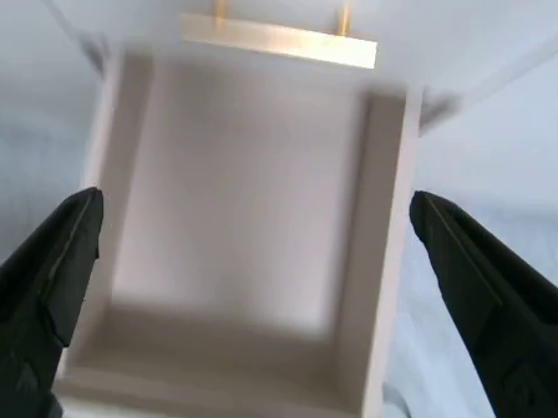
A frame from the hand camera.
> What is the true 3D distance from the spot at (456, 90) to the spot at (135, 292)? Answer in centimetres. No need to be exact.
~47 cm
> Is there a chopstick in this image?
no
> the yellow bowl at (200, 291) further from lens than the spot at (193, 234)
no yellow bowl visible
> Where in the image do you see the open empty drawer, and how far from the camera (in centimetres)?
(380, 263), 49 cm
